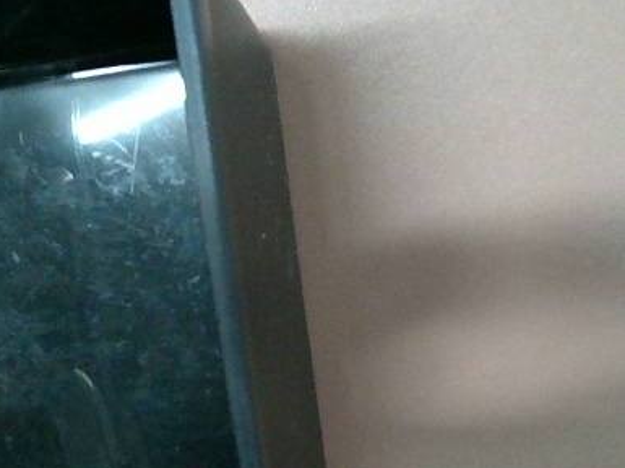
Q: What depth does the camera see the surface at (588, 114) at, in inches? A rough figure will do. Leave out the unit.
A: 7
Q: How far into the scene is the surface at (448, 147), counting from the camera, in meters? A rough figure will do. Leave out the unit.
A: 0.20
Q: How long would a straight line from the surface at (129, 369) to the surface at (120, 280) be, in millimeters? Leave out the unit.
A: 31
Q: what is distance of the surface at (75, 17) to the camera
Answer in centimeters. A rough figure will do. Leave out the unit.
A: 17
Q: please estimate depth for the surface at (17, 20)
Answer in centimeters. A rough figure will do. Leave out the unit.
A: 17
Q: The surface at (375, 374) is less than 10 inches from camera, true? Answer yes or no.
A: Yes.
